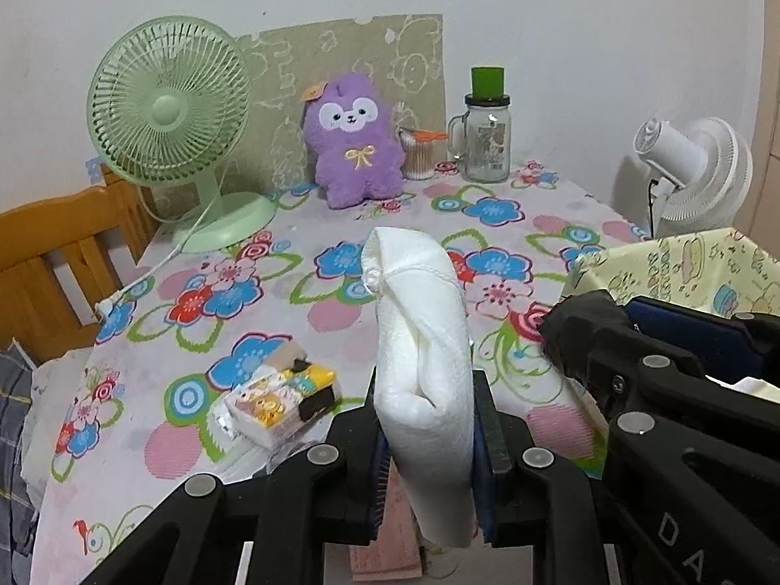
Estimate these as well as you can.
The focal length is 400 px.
Q1. Does the purple plush toy span more than 0.28 m in width?
A1. No.

Q2. which way does the green lid need to move to get to the purple plush toy? left or right?
A2. Left.

Q3. To put the green desk fan where the white cloth at <422, 391> is, should it go right or left in the photo?
A3. Right.

